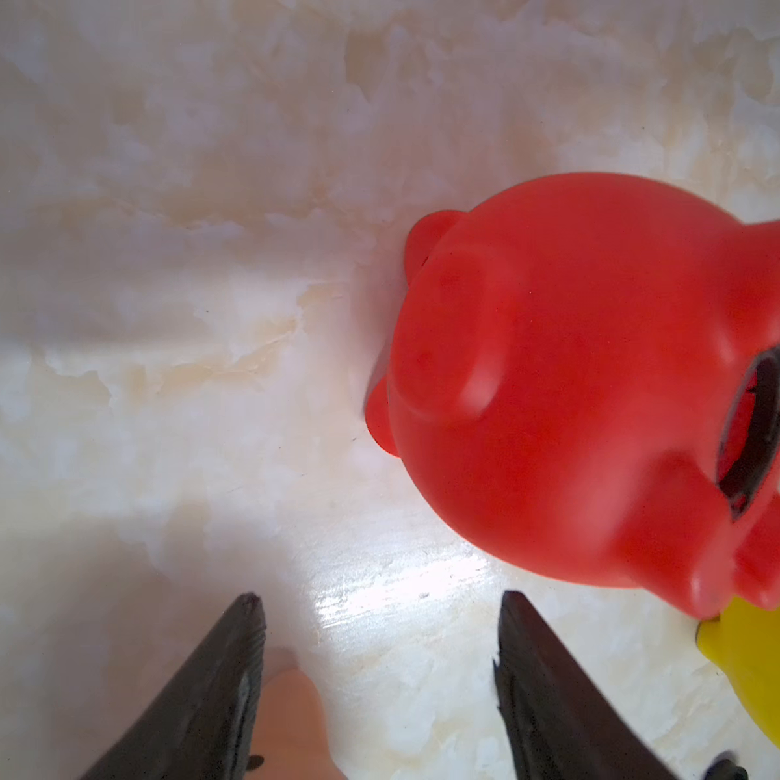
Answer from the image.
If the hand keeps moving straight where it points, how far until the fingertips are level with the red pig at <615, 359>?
1.5cm from the fingertips.
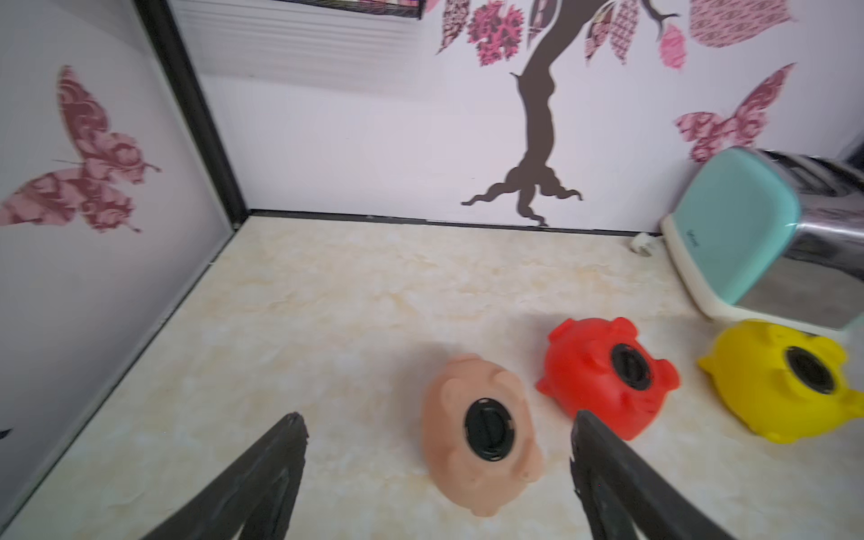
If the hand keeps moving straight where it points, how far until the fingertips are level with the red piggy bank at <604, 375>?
15.3cm from the fingertips.
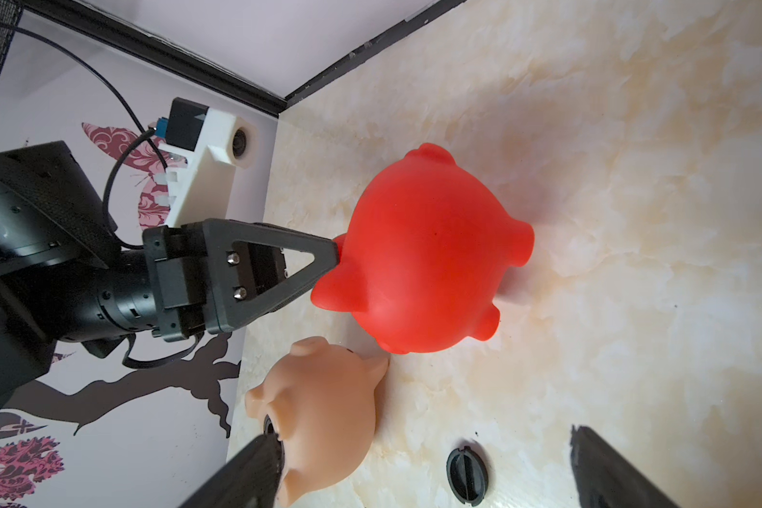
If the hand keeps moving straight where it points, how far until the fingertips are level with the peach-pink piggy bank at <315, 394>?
12.9cm from the fingertips.
